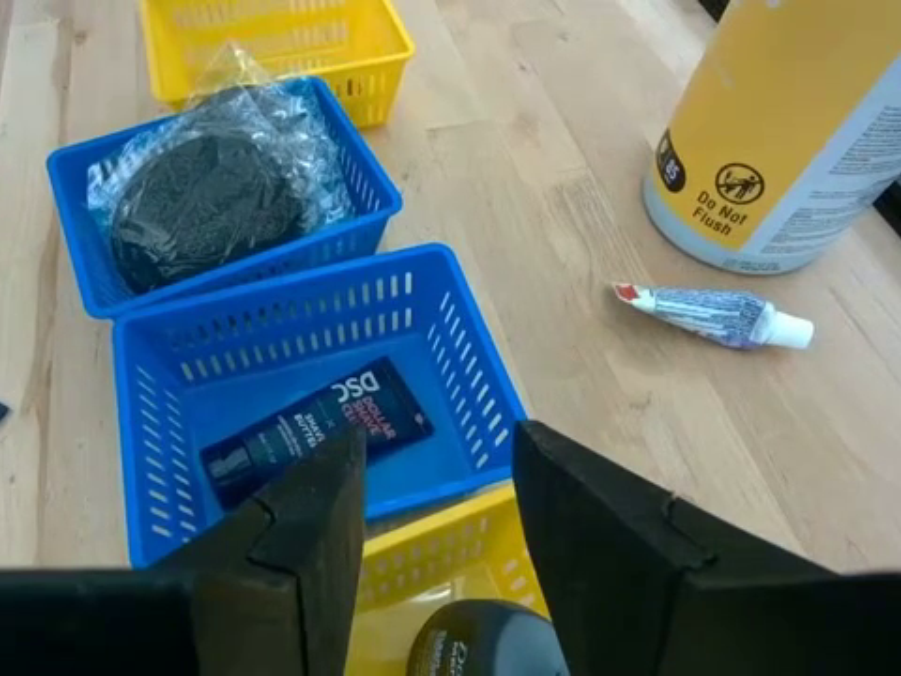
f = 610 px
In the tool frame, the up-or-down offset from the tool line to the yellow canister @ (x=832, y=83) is 69 millimetres up.
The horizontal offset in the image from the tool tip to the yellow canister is 175 millimetres right.
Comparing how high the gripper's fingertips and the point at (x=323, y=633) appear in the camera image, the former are higher.
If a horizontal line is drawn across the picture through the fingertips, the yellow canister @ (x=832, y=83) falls above it.
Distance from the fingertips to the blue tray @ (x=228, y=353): 198 millimetres.
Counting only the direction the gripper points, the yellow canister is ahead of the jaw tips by 172 millimetres.
